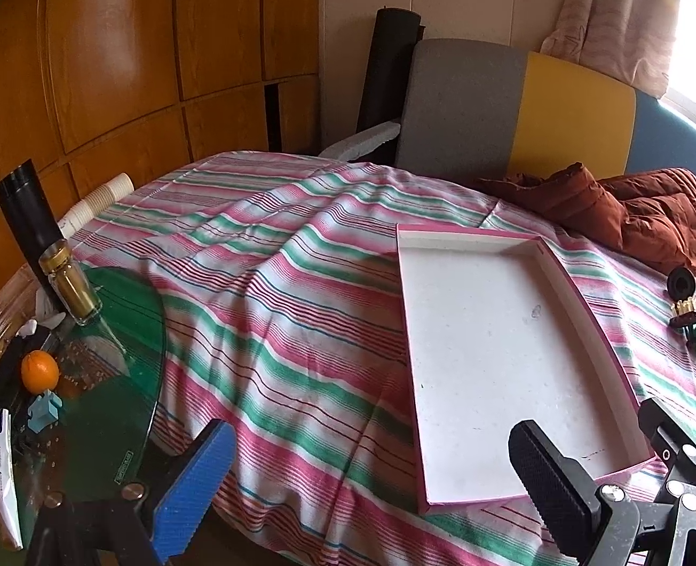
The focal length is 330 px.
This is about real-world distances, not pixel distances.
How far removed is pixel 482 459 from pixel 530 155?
0.984 meters

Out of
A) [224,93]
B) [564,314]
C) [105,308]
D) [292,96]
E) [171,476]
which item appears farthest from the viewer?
[292,96]

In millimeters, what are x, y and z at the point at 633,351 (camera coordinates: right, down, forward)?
(295, 61, 239)

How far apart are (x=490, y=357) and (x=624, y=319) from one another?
197mm

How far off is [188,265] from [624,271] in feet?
2.048

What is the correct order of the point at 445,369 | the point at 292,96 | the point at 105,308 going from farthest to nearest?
1. the point at 292,96
2. the point at 105,308
3. the point at 445,369

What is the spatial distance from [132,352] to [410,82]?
1105 millimetres

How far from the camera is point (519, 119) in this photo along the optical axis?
0.832m

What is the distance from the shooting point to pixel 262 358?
0.837ft

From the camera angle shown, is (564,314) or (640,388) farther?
(564,314)

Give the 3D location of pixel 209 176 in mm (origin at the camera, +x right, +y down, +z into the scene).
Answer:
(-305, -241, 653)

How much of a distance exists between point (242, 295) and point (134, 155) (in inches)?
27.94

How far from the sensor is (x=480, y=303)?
30.7 centimetres

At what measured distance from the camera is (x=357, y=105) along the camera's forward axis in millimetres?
1323

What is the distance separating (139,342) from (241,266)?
15.0 cm

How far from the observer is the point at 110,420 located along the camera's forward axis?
0.216 m

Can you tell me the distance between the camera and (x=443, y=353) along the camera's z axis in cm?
26.0

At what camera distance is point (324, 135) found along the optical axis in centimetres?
148.1

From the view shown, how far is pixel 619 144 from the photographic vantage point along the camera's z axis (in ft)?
2.238

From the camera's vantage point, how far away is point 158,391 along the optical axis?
0.240 metres

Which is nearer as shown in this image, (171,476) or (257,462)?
(171,476)

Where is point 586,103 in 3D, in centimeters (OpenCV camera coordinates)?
(70.3, -58.8, 69.4)

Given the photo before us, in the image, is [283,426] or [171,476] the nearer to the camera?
[171,476]
